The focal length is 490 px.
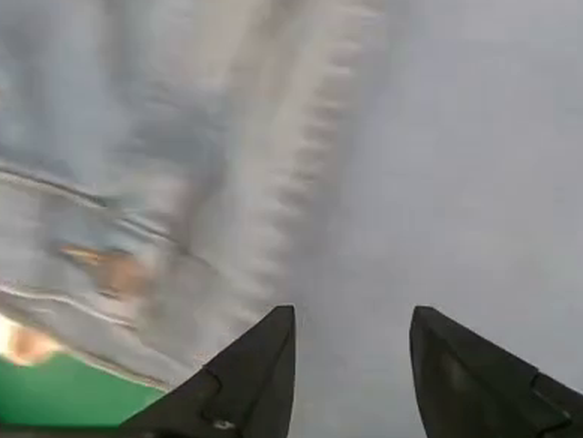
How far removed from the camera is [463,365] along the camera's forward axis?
0.072m

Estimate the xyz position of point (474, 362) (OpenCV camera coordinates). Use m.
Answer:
(0.028, 0.022, 0.073)

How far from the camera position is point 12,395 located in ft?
0.734

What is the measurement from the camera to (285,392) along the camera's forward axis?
8.8cm

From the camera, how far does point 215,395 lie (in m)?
0.063

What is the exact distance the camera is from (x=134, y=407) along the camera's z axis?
0.217m

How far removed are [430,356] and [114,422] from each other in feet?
0.614

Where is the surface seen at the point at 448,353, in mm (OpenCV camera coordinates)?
(25, 22, 77)

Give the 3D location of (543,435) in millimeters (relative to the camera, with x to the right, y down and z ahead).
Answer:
(28, 24, 53)

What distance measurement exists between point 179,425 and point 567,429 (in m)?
0.045

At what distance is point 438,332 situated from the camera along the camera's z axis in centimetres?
8.5

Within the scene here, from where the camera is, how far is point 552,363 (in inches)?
7.91

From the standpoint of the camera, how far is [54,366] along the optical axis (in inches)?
8.64

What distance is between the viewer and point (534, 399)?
0.061m
